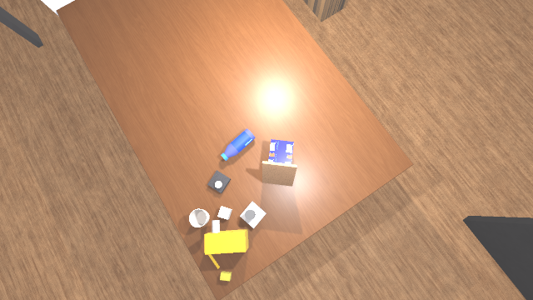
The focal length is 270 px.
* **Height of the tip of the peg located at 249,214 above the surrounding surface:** 1.8 in
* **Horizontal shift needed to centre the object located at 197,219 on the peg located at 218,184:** 5.2 in
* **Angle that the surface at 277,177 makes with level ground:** 73°
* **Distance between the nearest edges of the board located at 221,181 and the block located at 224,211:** 1.9 in
